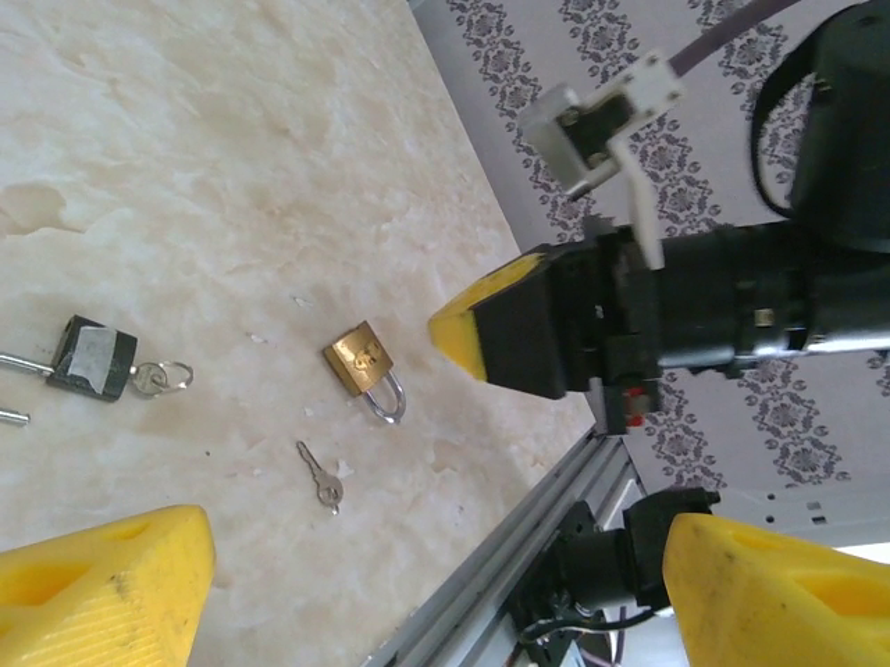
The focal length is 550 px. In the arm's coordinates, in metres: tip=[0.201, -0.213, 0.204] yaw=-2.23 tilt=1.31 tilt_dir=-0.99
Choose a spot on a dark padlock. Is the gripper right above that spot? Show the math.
Dark padlock: pixel (95, 356)
Spot straight below the gripper: (3, 661)
Error right in the image ≈ -0.022 m, ignoring height (the point only appears right of the landing spot because of the viewpoint)
Error up in the image ≈ 0.112 m
Image right, in the arm's axes = (cos(yaw), sin(yaw)) = (cos(-2.23), sin(-2.23)) = (-0.612, -0.790)
Image up, in the arm's axes = (-sin(yaw), cos(yaw)) = (0.790, -0.612)
Move = error right × image right + error up × image up = -0.022 × (-0.612, -0.790) + 0.112 × (0.790, -0.612) = (0.102, -0.051) m
New position = tip + move = (0.201, -0.213) + (0.102, -0.051) = (0.303, -0.264) m
Length of the move = √(0.102² + (-0.051)²) = 0.114 m
Lined up (within 0.02 m)? 0.114 ≥ 0.02, so no
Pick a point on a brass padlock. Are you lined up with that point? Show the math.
Brass padlock: pixel (362, 364)
Spot straight below the gripper: (3, 661)
Error right in the image ≈ 0.126 m
Error up in the image ≈ 0.192 m
Image right, in the arm's axes = (cos(yaw), sin(yaw)) = (cos(-2.23), sin(-2.23)) = (-0.612, -0.790)
Image up, in the arm's axes = (-sin(yaw), cos(yaw)) = (0.790, -0.612)
Move = error right × image right + error up × image up = 0.126 × (-0.612, -0.790) + 0.192 × (0.790, -0.612) = (0.075, -0.217) m
New position = tip + move = (0.201, -0.213) + (0.075, -0.217) = (0.276, -0.430) m
Length of the move = √(0.075² + (-0.217)²) = 0.230 m
Lined up (within 0.02 m)? 0.230 ≥ 0.02, so no
